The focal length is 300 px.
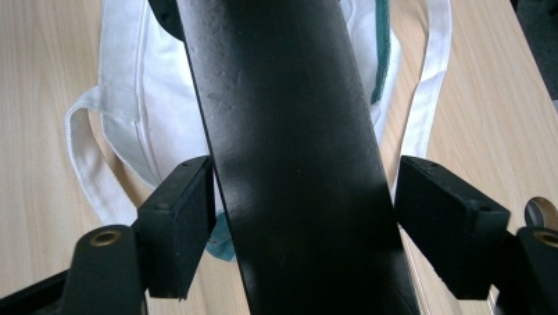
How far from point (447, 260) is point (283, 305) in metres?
0.048

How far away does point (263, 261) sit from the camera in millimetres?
91

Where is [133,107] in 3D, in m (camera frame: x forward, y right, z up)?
(0.225, -0.108, 0.037)

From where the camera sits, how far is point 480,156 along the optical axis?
1.078 feet

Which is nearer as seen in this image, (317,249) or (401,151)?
(317,249)

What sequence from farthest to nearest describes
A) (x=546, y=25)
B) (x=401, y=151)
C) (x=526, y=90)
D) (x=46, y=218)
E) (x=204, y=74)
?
(x=546, y=25)
(x=526, y=90)
(x=401, y=151)
(x=46, y=218)
(x=204, y=74)

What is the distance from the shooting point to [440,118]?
1.076 feet

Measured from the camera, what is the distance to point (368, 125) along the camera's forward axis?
0.095 m

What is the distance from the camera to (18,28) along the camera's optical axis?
9.78 inches

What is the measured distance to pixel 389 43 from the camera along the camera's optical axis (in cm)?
20.3

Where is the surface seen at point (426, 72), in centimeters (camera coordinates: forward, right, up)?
(32.9, 16.2, 9.3)

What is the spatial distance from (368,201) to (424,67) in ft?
0.970

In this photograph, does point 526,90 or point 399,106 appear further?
point 526,90

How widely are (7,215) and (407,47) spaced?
399mm

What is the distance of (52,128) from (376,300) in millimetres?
265

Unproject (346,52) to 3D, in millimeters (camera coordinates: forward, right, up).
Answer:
(95, 21, 33)

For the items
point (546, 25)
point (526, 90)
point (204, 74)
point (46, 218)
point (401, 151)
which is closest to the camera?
point (204, 74)

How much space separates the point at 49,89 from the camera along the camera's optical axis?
9.61 inches

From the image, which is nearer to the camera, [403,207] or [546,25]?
[403,207]

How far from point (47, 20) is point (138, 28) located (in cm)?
8.2

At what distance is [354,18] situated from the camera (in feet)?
0.770

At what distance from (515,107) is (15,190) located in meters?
0.502

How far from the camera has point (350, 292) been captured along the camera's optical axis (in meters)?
0.093
